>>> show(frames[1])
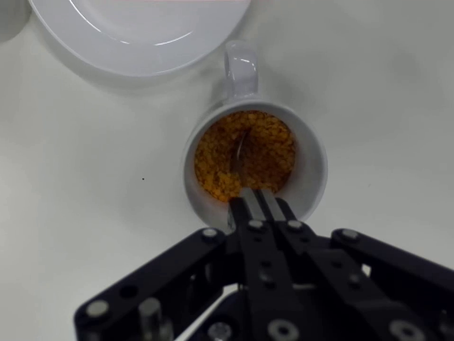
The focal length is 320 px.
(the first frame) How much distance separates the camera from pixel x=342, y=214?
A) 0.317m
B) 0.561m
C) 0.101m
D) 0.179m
A
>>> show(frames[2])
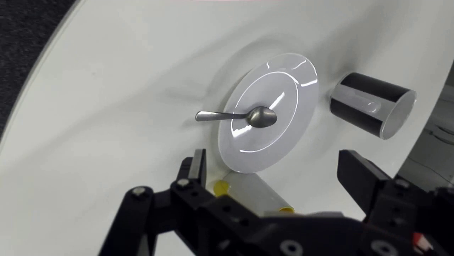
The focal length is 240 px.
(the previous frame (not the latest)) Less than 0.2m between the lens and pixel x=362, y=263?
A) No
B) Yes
B
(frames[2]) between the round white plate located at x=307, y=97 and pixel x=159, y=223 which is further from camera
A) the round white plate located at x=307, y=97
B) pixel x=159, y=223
A
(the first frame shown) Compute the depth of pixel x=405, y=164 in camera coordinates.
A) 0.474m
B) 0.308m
B
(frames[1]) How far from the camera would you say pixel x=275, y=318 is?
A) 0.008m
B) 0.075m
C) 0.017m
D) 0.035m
B
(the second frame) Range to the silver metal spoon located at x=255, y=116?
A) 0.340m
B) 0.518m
A
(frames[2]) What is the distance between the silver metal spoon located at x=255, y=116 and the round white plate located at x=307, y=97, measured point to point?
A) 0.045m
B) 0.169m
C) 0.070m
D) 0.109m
D
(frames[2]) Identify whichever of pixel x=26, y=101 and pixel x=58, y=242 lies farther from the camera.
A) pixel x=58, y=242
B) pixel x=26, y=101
A
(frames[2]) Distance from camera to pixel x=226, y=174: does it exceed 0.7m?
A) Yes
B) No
B
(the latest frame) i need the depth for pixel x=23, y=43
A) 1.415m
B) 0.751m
B
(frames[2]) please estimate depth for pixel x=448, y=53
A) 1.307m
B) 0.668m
B
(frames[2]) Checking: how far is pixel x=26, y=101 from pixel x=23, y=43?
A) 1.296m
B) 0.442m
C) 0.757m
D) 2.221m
C
